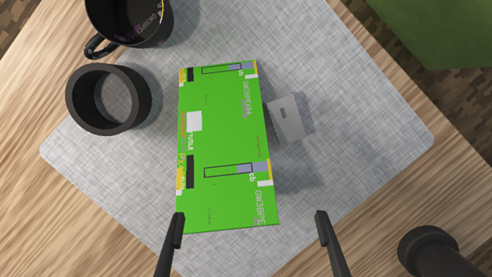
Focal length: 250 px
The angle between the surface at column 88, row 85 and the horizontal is 90°.
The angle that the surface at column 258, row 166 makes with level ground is 38°.
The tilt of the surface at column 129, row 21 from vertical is 90°.
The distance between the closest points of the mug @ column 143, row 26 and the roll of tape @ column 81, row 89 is 0.2 inches.
